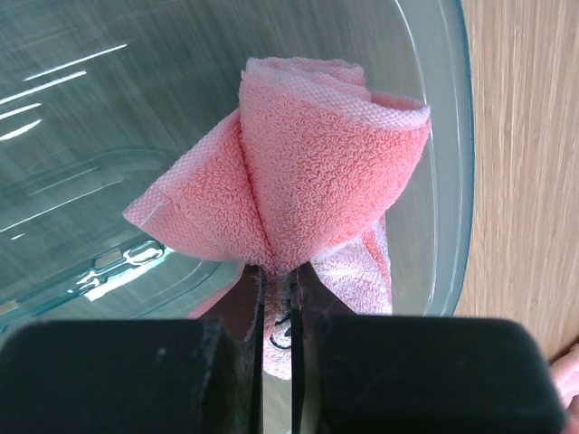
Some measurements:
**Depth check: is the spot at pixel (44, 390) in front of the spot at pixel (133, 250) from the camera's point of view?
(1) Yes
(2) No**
(1) Yes

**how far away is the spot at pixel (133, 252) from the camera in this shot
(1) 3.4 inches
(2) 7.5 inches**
(2) 7.5 inches

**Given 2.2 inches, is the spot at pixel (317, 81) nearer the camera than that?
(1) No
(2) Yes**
(1) No

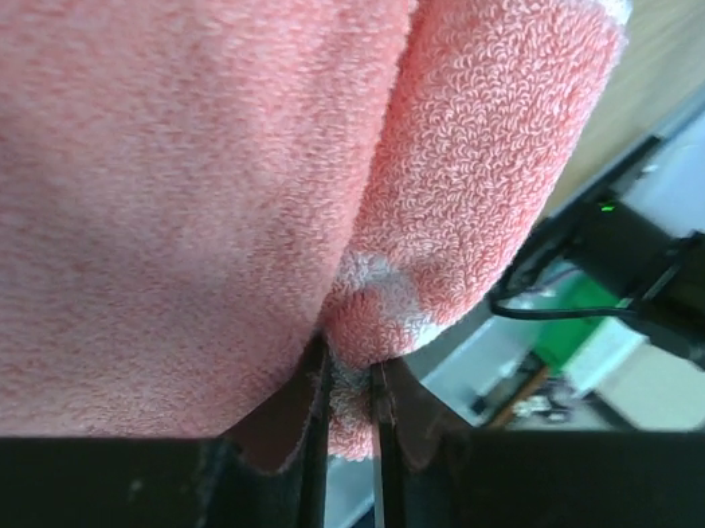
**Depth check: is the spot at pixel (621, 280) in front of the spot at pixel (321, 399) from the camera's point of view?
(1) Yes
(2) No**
(2) No

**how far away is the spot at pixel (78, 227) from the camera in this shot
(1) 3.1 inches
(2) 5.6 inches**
(1) 3.1 inches

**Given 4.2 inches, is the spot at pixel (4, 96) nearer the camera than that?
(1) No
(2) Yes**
(2) Yes

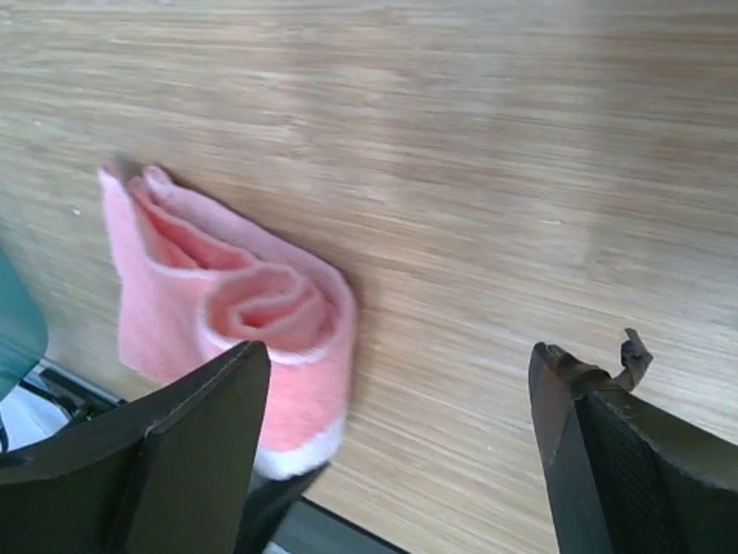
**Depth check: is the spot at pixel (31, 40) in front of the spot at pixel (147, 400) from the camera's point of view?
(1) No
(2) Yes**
(1) No

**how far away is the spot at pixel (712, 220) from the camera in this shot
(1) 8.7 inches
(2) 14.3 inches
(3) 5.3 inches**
(3) 5.3 inches

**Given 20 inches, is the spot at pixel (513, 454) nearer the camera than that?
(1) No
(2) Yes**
(2) Yes

